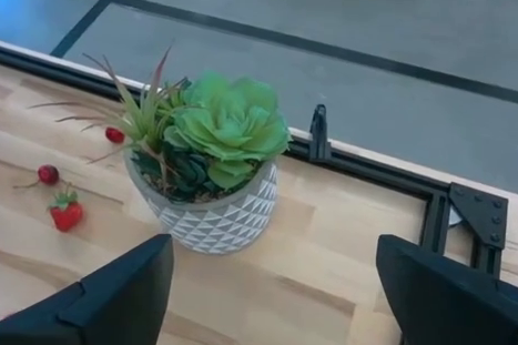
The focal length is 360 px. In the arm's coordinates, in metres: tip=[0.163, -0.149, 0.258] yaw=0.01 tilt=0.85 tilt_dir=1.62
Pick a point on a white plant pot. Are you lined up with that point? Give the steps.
White plant pot: at (216, 226)
Going straight down, the gripper lands at: (275, 340)
Offset right in the image ≈ -0.048 m
Offset up in the image ≈ 0.082 m
Image right, in the arm's axes = (cos(yaw), sin(yaw)) = (cos(0.01), sin(0.01)) = (1.000, 0.010)
Image up, in the arm's axes = (-sin(yaw), cos(yaw)) = (-0.010, 1.000)
Move = offset right × image right + offset up × image up = -0.048 × (1.000, 0.010) + 0.082 × (-0.010, 1.000) = (-0.049, 0.082) m
New position = tip + move = (0.163, -0.149) + (-0.049, 0.082) = (0.114, -0.067) m
Length of the move = √((-0.049)² + 0.082²) = 0.096 m
Lined up (within 0.02 m)? 0.096 ≥ 0.02, so no
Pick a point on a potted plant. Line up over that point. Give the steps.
Potted plant: at (204, 128)
Going straight down, the gripper lands at: (275, 340)
Offset right in the image ≈ -0.051 m
Offset up in the image ≈ 0.134 m
Image right, in the arm's axes = (cos(yaw), sin(yaw)) = (cos(0.01), sin(0.01)) = (1.000, 0.010)
Image up, in the arm's axes = (-sin(yaw), cos(yaw)) = (-0.010, 1.000)
Move = offset right × image right + offset up × image up = -0.051 × (1.000, 0.010) + 0.134 × (-0.010, 1.000) = (-0.052, 0.133) m
New position = tip + move = (0.163, -0.149) + (-0.052, 0.133) = (0.111, -0.016) m
Length of the move = √((-0.052)² + 0.133²) = 0.143 m
Lined up before the move (within 0.02 m)? 0.143 ≥ 0.02, so no
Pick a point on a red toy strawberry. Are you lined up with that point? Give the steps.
Red toy strawberry: at (64, 210)
Going straight down, the gripper lands at: (275, 340)
Offset right in the image ≈ -0.224 m
Offset up in the image ≈ 0.128 m
Image right, in the arm's axes = (cos(yaw), sin(yaw)) = (cos(0.01), sin(0.01)) = (1.000, 0.010)
Image up, in the arm's axes = (-sin(yaw), cos(yaw)) = (-0.010, 1.000)
Move = offset right × image right + offset up × image up = -0.224 × (1.000, 0.010) + 0.128 × (-0.010, 1.000) = (-0.225, 0.126) m
New position = tip + move = (0.163, -0.149) + (-0.225, 0.126) = (-0.062, -0.023) m
Length of the move = √((-0.225)² + 0.126²) = 0.258 m
Lined up (within 0.02 m)? 0.258 ≥ 0.02, so no
